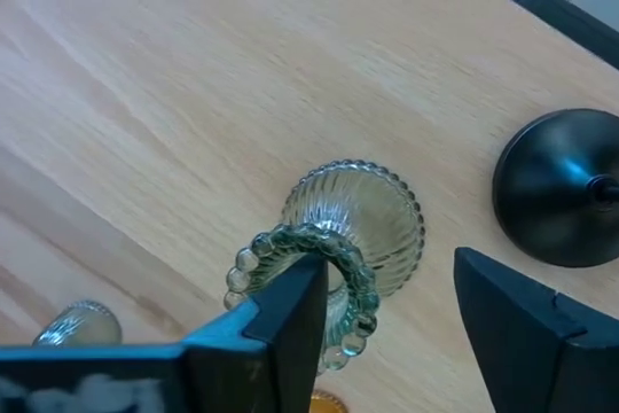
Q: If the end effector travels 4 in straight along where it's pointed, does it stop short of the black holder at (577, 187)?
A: no
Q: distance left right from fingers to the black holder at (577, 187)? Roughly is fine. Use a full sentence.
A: I need to move sideways to line up with the black holder at (577, 187), and the move is 3 in to the right.
